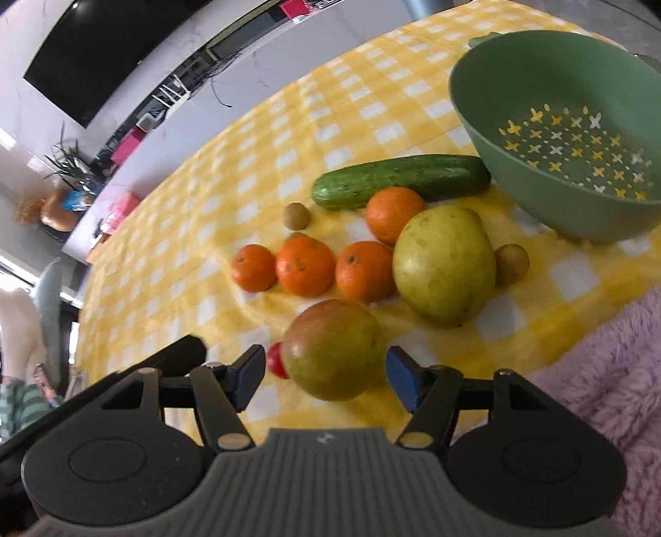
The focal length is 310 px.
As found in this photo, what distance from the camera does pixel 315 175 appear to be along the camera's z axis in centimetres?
32.7

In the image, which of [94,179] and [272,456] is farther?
[94,179]

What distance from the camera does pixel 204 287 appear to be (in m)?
0.332

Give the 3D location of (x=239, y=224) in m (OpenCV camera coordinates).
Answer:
(-0.107, -0.052, 0.355)

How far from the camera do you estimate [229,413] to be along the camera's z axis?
6.6 cm

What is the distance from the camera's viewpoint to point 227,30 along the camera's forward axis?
1.353m

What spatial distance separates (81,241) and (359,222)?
2678mm

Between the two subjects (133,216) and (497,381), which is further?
(133,216)

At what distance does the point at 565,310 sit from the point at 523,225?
69mm

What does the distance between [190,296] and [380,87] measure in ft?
1.168

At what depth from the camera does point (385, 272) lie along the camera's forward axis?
0.204 metres

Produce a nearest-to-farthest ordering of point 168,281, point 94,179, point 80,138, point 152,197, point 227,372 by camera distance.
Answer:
point 227,372 < point 168,281 < point 152,197 < point 80,138 < point 94,179

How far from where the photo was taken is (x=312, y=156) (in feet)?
1.135

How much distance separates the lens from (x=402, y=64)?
0.362 metres

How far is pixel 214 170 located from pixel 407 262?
0.409 m

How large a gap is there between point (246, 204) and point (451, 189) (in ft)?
0.817

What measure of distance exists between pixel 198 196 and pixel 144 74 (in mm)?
1691

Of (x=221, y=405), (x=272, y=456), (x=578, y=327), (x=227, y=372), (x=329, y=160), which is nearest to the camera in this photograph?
(x=272, y=456)

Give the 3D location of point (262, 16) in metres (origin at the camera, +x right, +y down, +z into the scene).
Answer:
(-0.386, -1.465, 1.331)

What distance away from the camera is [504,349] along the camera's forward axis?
0.537 feet

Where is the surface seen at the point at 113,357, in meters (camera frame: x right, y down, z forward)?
(-0.344, 0.139, 0.391)

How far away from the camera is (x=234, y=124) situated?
1.744 ft

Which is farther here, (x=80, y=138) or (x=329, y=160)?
(x=80, y=138)
